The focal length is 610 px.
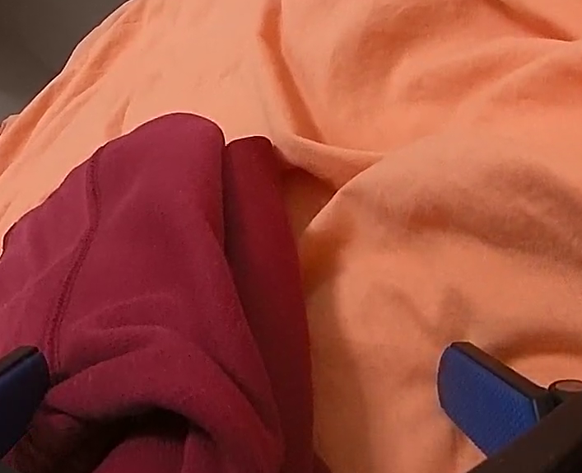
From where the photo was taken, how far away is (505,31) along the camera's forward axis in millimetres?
201

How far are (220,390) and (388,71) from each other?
0.160 m

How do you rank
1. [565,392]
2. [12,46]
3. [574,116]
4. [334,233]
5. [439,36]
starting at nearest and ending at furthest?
[565,392], [574,116], [334,233], [439,36], [12,46]

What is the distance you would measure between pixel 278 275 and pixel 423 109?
9.5cm

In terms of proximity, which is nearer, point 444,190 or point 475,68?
point 444,190

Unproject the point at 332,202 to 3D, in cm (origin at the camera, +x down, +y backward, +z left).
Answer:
(-1.1, -19.5, -1.3)

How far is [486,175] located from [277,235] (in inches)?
2.30

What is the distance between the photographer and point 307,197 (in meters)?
0.216

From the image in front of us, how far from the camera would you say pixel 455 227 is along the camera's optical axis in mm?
155

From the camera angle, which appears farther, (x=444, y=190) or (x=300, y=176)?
(x=300, y=176)

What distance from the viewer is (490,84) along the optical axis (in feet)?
0.611

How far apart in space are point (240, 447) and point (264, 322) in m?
0.037

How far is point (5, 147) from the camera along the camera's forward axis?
58.9 centimetres

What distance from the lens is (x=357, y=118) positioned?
0.221 meters

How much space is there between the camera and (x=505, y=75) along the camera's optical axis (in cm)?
18.4

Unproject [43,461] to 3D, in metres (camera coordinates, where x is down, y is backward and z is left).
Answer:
(0.048, -0.114, 0.051)

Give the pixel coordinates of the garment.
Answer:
(154, 293)

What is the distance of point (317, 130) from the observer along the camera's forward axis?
0.227 m
